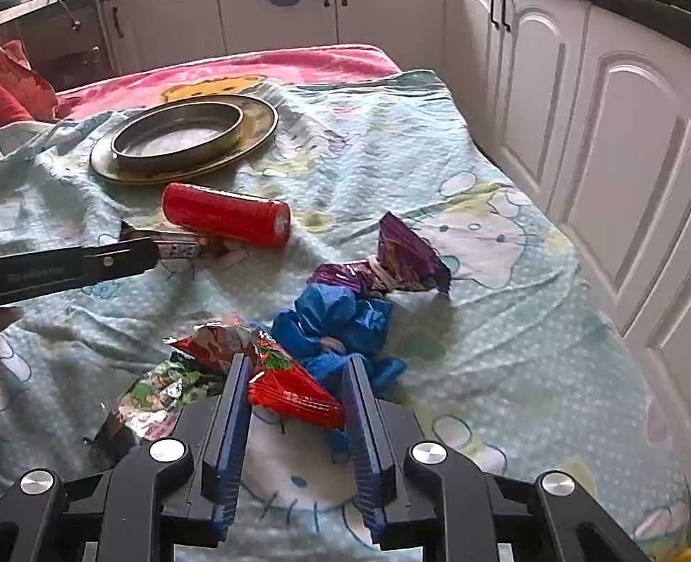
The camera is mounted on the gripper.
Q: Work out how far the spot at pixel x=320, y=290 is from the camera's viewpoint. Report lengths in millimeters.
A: 221 mm
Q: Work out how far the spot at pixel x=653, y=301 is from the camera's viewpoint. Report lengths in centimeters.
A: 66.9 cm
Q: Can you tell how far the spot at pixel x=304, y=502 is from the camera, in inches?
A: 6.7 in
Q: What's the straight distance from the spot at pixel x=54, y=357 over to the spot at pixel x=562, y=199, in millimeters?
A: 1058 mm
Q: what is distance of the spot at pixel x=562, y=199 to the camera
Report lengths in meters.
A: 0.959 m
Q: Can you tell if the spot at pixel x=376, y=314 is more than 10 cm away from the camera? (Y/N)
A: Y
